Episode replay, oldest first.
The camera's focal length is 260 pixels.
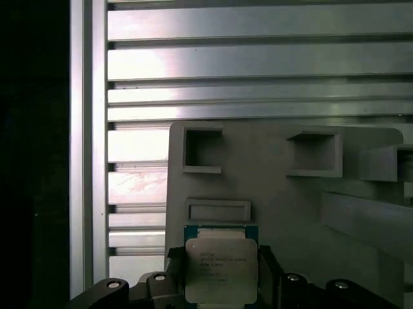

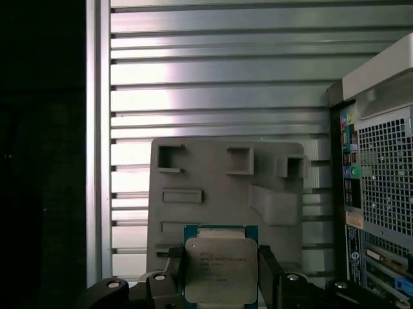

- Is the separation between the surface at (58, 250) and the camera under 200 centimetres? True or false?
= true
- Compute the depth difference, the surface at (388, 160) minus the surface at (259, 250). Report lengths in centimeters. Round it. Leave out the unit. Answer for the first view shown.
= 5
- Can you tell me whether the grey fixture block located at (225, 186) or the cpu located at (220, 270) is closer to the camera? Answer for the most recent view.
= cpu
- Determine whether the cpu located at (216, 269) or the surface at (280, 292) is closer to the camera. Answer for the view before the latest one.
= surface at (280, 292)
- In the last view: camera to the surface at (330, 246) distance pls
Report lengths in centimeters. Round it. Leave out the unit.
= 36
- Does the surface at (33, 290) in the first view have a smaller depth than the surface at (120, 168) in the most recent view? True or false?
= false
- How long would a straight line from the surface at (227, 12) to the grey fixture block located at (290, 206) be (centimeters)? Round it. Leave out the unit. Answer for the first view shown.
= 20
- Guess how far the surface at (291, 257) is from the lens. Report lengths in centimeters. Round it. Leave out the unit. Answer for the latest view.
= 36
